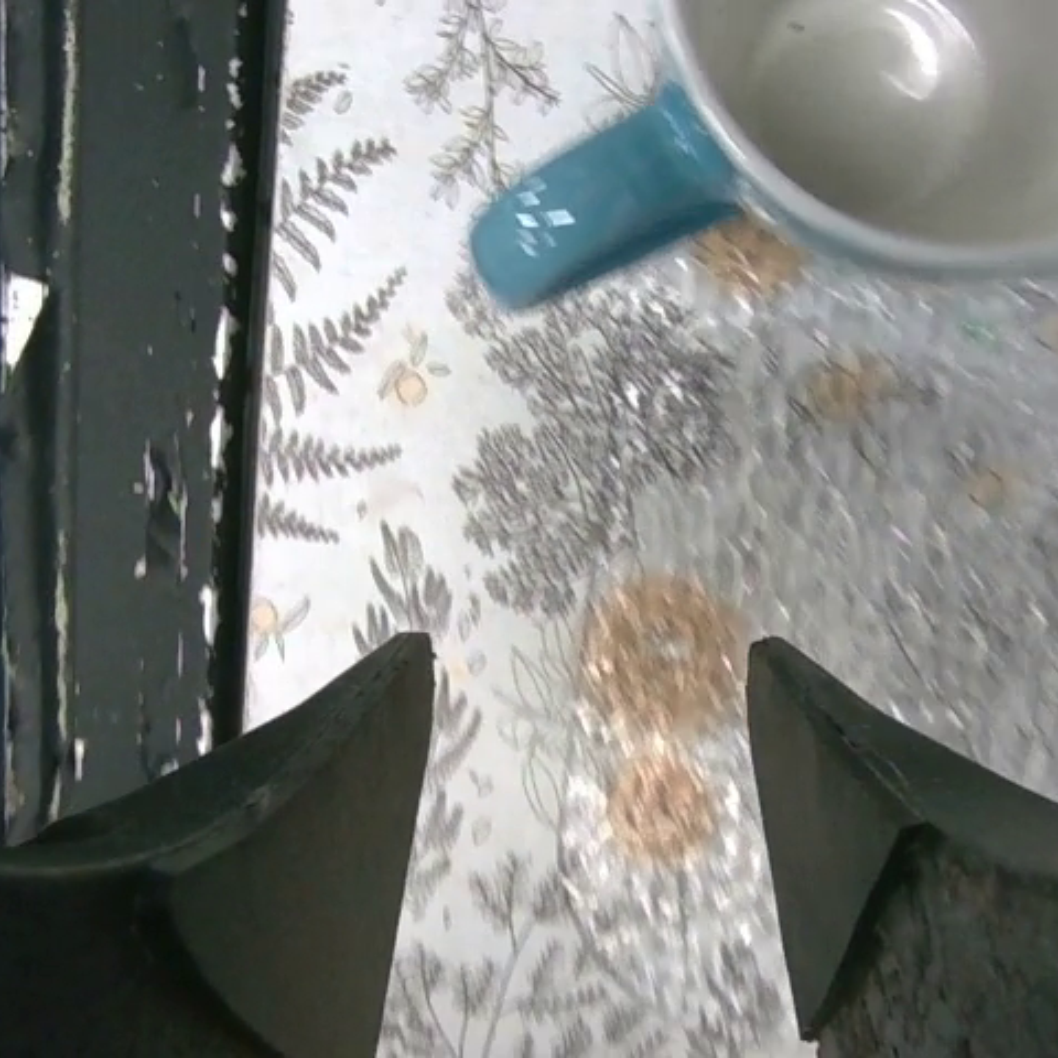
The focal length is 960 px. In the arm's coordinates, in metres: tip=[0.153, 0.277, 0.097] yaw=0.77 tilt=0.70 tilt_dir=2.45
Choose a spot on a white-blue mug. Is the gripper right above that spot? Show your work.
White-blue mug: at (957, 137)
Where the gripper would land: (626, 550)
Gap right in the picture: about 0.075 m
Gap up in the picture: about 0.095 m
Picture right, in the arm's axes = (cos(yaw), sin(yaw)) = (cos(0.77), sin(0.77)) = (0.718, 0.696)
Picture up, in the arm's axes = (-sin(yaw), cos(yaw)) = (-0.696, 0.718)
Move = gap right * picture right + gap up * picture up = 0.075 * (0.718, 0.696) + 0.095 * (-0.696, 0.718) = (-0.012, 0.120) m
Goal = tip + move = (0.153, 0.277) + (-0.012, 0.120) = (0.141, 0.397) m
Distance to move = sqrt((-0.012)^2 + 0.120^2) = 0.121 m
Lined up (within 0.02 m)? 0.121 >= 0.02, so no
